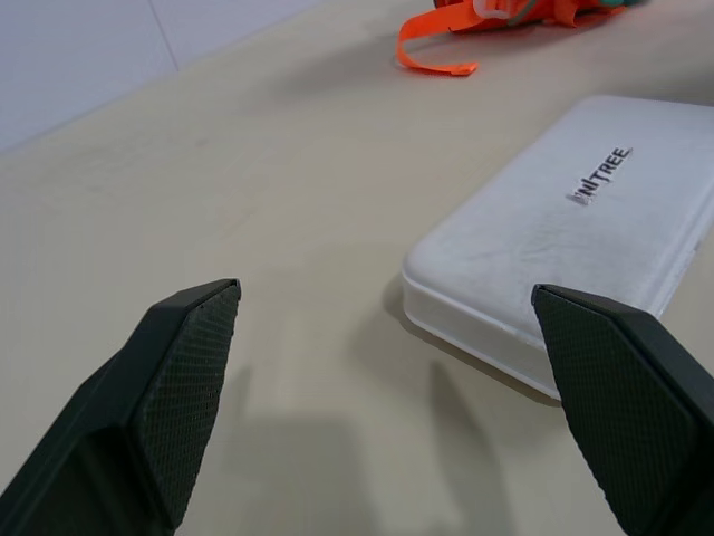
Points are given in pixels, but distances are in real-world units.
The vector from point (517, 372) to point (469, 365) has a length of 24 millimetres.
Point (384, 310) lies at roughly 194 millimetres from the camera.
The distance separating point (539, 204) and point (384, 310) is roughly 78 millimetres.
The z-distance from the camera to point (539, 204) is 178 millimetres.
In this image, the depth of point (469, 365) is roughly 169 millimetres.
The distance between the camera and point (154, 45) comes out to 518 millimetres.
